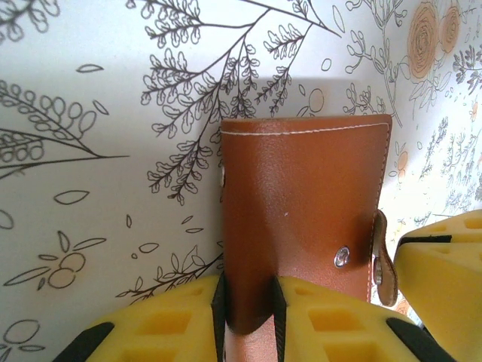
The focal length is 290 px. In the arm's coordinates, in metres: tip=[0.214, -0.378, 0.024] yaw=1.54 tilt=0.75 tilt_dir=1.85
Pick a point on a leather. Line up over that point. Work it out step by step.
Leather: pixel (303, 177)
Spot straight below the gripper: (249, 289)
Error right in the picture ≈ 0.013 m
Error up in the picture ≈ 0.036 m
Picture right, in the arm's axes = (cos(yaw), sin(yaw)) = (cos(1.54), sin(1.54)) = (0.031, 1.000)
Picture up, in the arm's axes = (-sin(yaw), cos(yaw)) = (-1.000, 0.031)
Move = error right × picture right + error up × picture up = 0.013 × (0.031, 1.000) + 0.036 × (-1.000, 0.031) = (-0.036, 0.014) m
New position = tip + move = (0.214, -0.378) + (-0.036, 0.014) = (0.178, -0.364) m
Length of the move = √((-0.036)² + 0.014²) = 0.039 m
Lined up before the move (within 0.02 m)? 0.039 ≥ 0.02, so no
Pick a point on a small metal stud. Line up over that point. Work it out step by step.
Small metal stud: pixel (342, 258)
Spot straight below the gripper: (249, 289)
Error right in the picture ≈ 0.038 m
Error up in the picture ≈ 0.001 m
Picture right, in the arm's axes = (cos(yaw), sin(yaw)) = (cos(1.54), sin(1.54)) = (0.031, 1.000)
Picture up, in the arm's axes = (-sin(yaw), cos(yaw)) = (-1.000, 0.031)
Move = error right × picture right + error up × picture up = 0.038 × (0.031, 1.000) + 0.001 × (-1.000, 0.031) = (0.000, 0.038) m
New position = tip + move = (0.214, -0.378) + (0.000, 0.038) = (0.214, -0.340) m
Length of the move = √(0.000² + 0.038²) = 0.038 m
Lined up before the move (within 0.02 m)? 0.038 ≥ 0.02, so no
